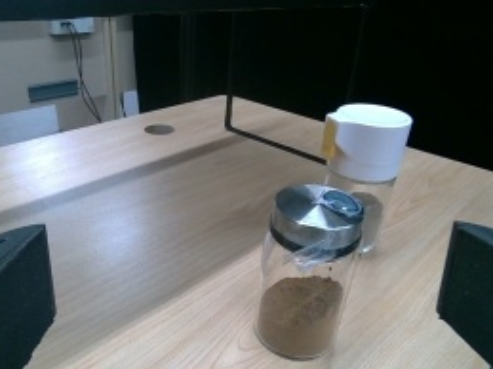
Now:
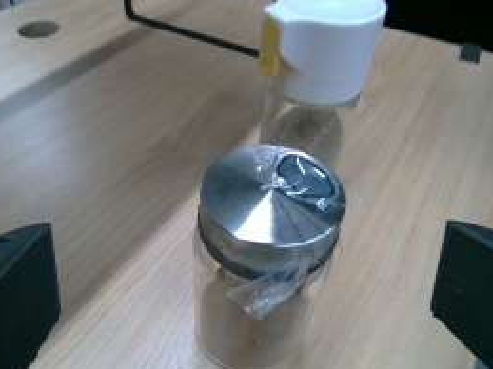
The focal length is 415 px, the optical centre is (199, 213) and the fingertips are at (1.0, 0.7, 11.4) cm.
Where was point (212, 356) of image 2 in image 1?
[264, 341]
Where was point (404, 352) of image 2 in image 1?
[419, 368]
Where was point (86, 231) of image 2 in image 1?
[175, 255]
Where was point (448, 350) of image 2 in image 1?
out of view
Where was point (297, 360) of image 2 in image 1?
[330, 357]
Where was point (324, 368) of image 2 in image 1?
[350, 366]
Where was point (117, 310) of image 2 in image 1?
[197, 304]
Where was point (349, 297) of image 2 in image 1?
[377, 326]
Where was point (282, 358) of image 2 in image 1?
[318, 347]
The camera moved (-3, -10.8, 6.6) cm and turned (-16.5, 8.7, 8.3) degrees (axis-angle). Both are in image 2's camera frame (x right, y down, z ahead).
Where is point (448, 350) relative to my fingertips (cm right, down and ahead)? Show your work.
Same point in image 1: out of view, so can't triangulate
Estimated depth ~ 27.4 cm
Right of the camera ~ 16.6 cm
Down from the camera ~ 9.2 cm
Offset = (right, down, depth) - fingertips = (16.6, 9.2, 27.4) - (1.0, 0.7, 11.4) = (15.6, 8.5, 16.0) cm
Would the fingertips close on that exact spot? no
